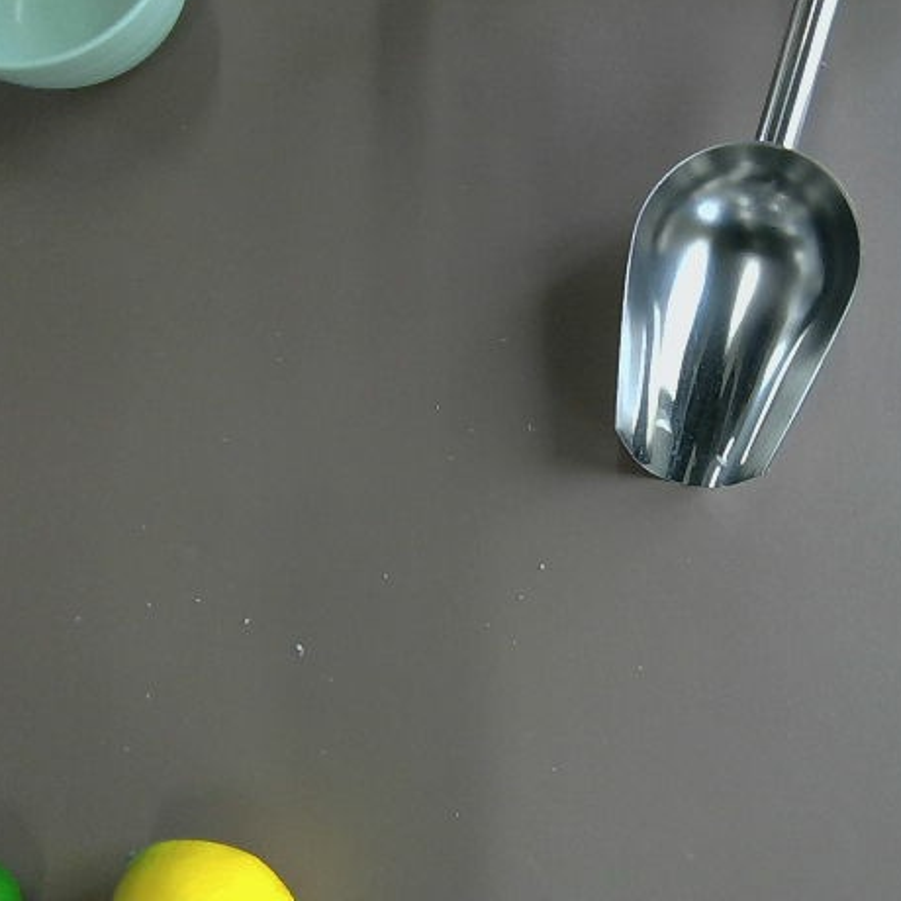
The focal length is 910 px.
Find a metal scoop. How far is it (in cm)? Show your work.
Pixel: (747, 253)
Edges: (644, 202), (858, 238)
Apparent size = √((858 − 644)² + (238 − 202)²) = 217 px
Real size ≈ 9.1 cm
Depth = focal length × real size ÷ apparent size = 910 × 9.1 ÷ 217 = 38.2 cm
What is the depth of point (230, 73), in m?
0.442
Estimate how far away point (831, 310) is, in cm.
38.4
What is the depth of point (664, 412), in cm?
39.8
